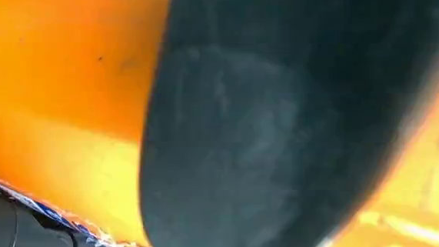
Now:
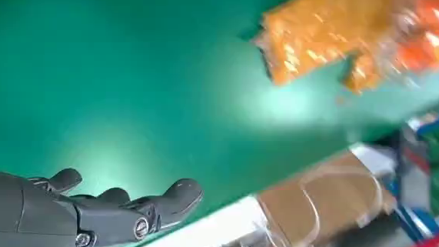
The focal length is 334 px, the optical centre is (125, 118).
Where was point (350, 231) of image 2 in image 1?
out of view
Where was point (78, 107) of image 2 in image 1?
out of view
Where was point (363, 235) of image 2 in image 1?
out of view
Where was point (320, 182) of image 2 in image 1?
out of view
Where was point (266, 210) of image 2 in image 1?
out of view
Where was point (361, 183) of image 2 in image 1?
out of view
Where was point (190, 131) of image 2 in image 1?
out of view
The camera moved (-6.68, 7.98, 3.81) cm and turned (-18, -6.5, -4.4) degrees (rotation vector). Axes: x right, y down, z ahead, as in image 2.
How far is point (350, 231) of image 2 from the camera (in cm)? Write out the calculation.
In image 1: out of view, so can't triangulate
Depth by eye ~ 62.0 cm
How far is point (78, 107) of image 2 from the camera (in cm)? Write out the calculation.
In image 1: out of view, so can't triangulate
Depth by eye ~ 36.3 cm
